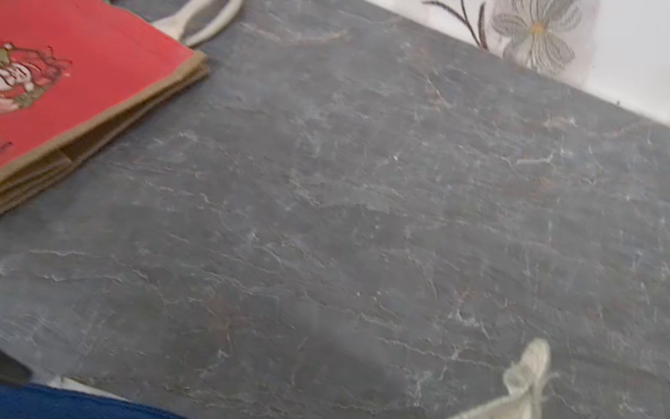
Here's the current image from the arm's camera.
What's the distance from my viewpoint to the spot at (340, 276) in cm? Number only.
43
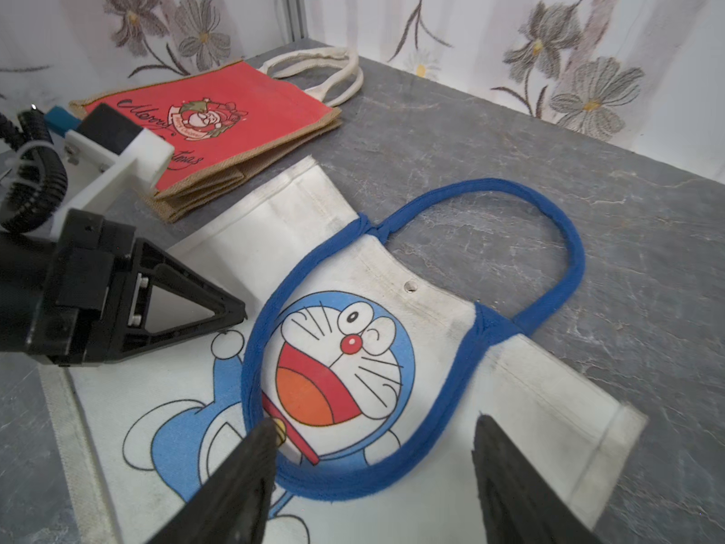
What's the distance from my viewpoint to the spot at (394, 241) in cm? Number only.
31
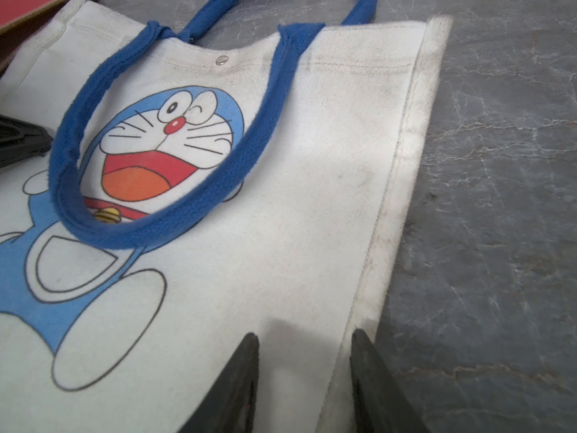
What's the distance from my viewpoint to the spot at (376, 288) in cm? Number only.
11
